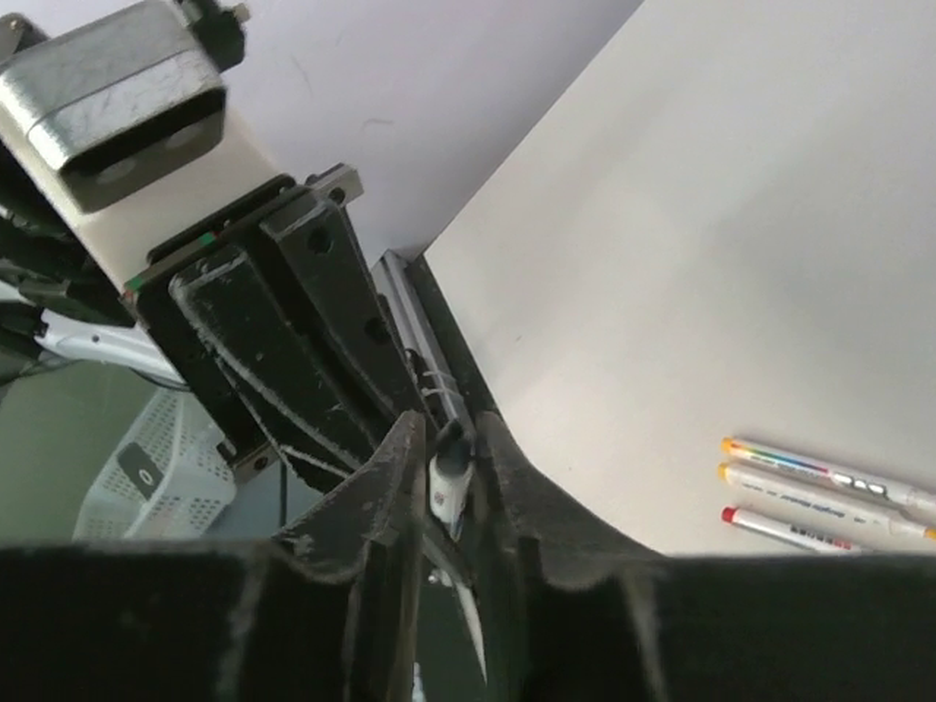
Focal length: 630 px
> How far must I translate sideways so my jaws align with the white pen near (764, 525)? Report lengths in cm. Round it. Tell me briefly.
Looks like 17 cm to the right.
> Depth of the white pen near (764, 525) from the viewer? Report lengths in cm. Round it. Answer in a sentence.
I'd say 34 cm.
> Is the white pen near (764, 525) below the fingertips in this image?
Yes.
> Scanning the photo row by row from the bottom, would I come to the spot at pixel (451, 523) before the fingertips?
Yes.
